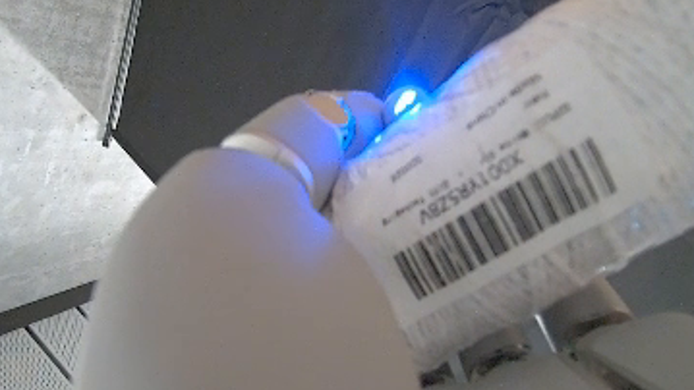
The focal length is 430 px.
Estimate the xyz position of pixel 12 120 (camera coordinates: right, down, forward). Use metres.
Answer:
(-0.827, -0.166, 1.043)

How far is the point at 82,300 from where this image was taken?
1.568 metres

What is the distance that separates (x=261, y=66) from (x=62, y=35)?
0.502 metres

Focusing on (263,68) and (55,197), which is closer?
(263,68)

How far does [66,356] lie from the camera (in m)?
1.359

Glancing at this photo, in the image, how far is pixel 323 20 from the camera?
897 millimetres

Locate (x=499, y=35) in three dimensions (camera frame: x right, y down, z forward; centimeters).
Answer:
(24.1, -22.6, 76.1)

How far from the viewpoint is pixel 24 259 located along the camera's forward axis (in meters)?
1.307

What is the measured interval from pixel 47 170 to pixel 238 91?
25.95 inches

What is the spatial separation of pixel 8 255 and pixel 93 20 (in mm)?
717

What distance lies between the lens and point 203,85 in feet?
3.527

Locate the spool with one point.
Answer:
[644, 82]

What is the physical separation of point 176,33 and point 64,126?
0.418 m

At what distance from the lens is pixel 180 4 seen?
107.2 cm

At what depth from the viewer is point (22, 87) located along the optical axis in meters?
1.025

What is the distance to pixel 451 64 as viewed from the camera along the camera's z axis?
0.798 metres

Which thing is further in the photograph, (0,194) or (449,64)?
(0,194)

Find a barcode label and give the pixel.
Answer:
(507, 224)

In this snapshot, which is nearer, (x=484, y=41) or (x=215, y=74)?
(x=484, y=41)
